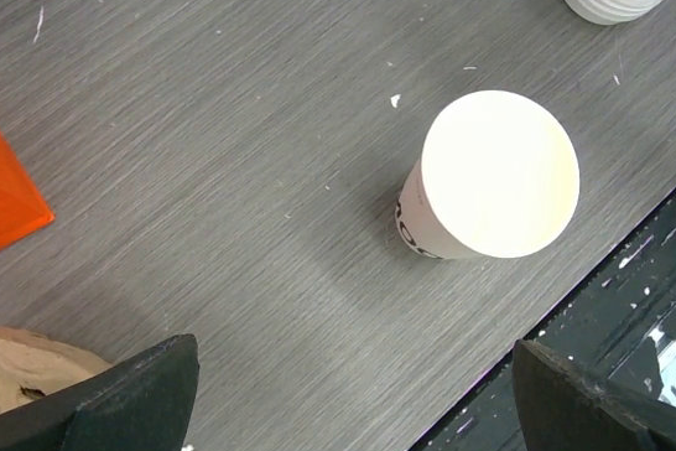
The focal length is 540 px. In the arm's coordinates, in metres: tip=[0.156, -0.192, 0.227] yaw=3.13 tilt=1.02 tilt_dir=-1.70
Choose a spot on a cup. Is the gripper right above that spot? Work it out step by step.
Cup: at (488, 198)
Going straight down, the gripper lands at: (297, 353)
Error right in the picture ~ 0.087 m
Error up in the picture ~ 0.078 m
Picture right, in the arm's axes = (cos(yaw), sin(yaw)) = (cos(3.13), sin(3.13)) = (-1.000, 0.012)
Picture up, in the arm's axes = (-sin(yaw), cos(yaw)) = (-0.012, -1.000)
Move = error right * picture right + error up * picture up = 0.087 * (-1.000, 0.012) + 0.078 * (-0.012, -1.000) = (-0.088, -0.077) m
Goal = tip + move = (0.156, -0.192) + (-0.088, -0.077) = (0.068, -0.269) m
Distance to move = sqrt((-0.088)**2 + (-0.077)**2) = 0.117 m
Lined up (within 0.02 m)? 0.117 >= 0.02, so no
